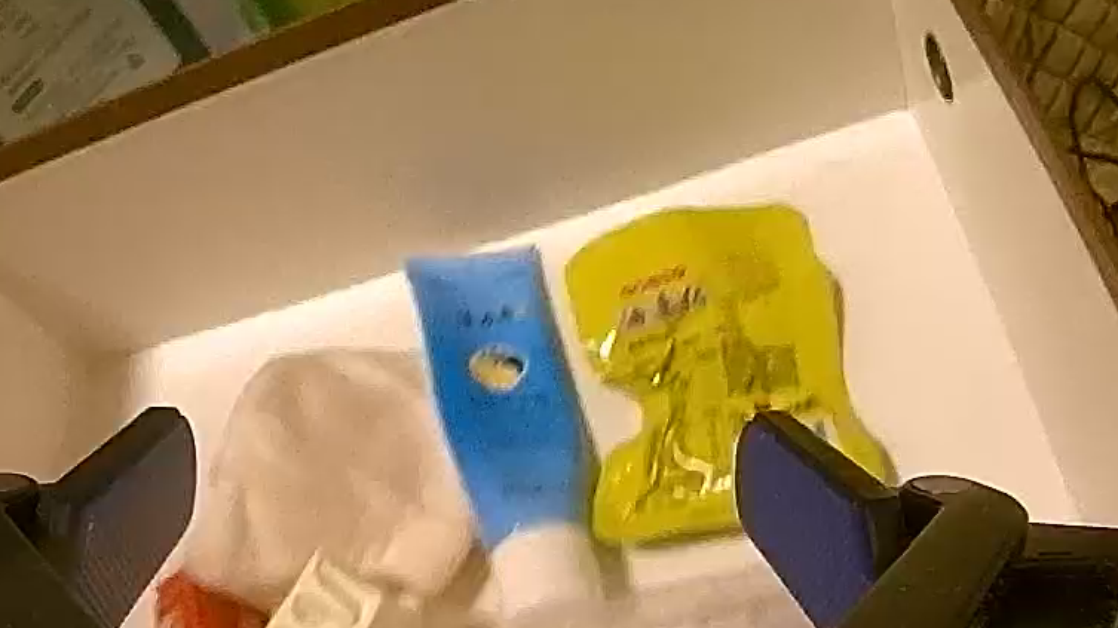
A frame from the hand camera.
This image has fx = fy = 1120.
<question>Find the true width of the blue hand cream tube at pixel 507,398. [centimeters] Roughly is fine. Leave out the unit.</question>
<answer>4</answer>
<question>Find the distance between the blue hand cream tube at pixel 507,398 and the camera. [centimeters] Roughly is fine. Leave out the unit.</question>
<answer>34</answer>
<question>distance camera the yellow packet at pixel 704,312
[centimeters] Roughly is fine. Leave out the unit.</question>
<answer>32</answer>
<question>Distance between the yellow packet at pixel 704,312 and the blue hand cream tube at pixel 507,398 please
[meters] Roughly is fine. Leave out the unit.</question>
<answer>0.07</answer>
